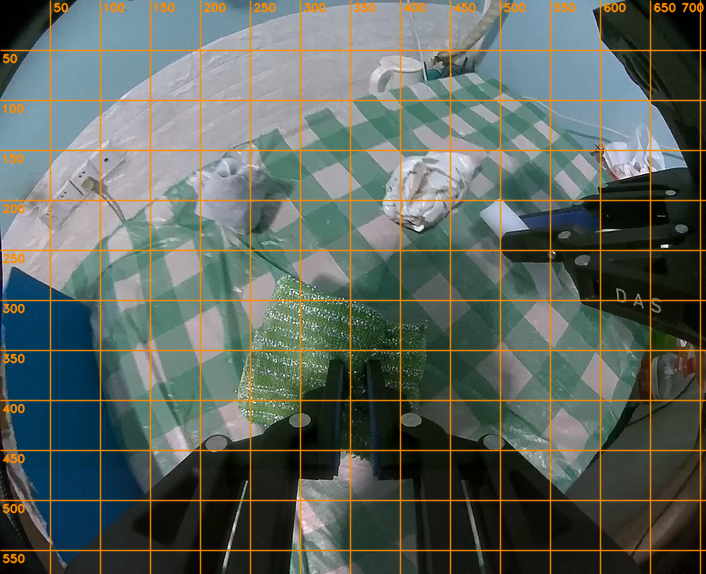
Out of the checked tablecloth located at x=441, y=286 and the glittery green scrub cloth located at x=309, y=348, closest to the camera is the glittery green scrub cloth.
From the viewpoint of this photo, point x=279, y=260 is 19.8 centimetres away.
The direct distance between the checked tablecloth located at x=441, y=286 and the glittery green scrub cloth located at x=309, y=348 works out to 11.3 centimetres.
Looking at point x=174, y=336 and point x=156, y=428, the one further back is point x=174, y=336.
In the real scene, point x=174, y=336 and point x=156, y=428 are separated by 7.1 centimetres, point to point.
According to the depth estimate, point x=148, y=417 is 13.9 centimetres from the camera.
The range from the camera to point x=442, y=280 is 19.4 centimetres.
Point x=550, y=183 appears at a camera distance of 22.3 centimetres.
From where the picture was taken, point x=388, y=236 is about 20.8 centimetres away.
